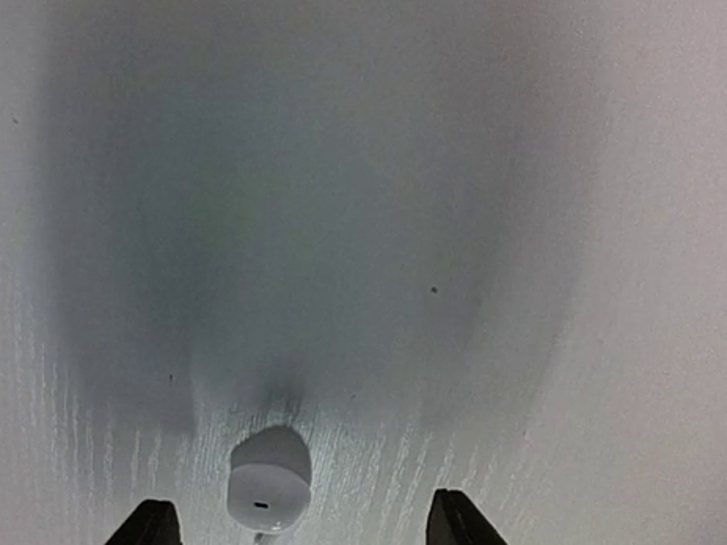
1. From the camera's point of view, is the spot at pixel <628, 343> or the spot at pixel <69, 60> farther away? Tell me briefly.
The spot at pixel <628, 343> is the farther one.
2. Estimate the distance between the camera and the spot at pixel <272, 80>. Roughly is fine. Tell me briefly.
9 centimeters, roughly.
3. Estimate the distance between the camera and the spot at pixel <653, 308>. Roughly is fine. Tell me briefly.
Close to 11 centimeters.
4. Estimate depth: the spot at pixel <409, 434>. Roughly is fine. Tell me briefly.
11 centimeters, roughly.
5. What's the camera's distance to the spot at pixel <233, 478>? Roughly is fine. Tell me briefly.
10 centimeters from the camera.
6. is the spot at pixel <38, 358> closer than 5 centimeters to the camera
no
